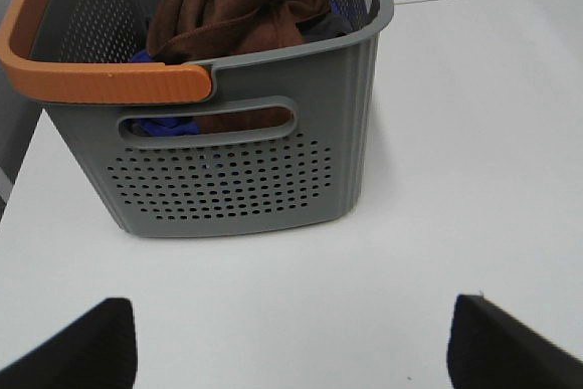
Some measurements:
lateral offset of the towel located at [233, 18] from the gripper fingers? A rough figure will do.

4 cm to the left

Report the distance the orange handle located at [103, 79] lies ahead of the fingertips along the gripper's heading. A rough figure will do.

21 cm

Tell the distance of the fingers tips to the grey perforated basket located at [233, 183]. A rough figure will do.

28 cm

